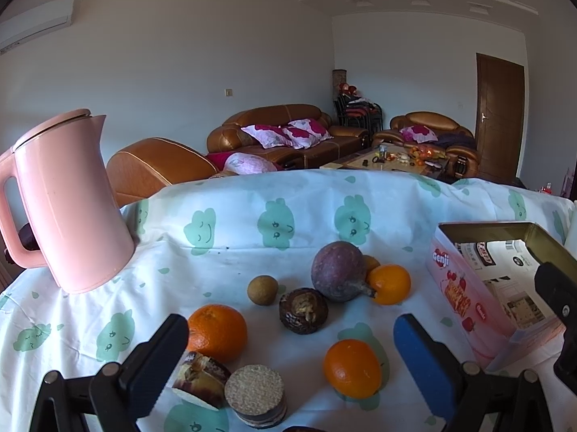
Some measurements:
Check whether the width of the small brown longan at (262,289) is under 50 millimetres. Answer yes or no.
Yes
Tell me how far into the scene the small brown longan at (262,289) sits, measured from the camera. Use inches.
Approximately 8.1 inches
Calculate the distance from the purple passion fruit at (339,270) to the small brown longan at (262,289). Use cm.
Approximately 6.6 centimetres
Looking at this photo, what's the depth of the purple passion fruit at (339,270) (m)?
Approximately 0.186 metres
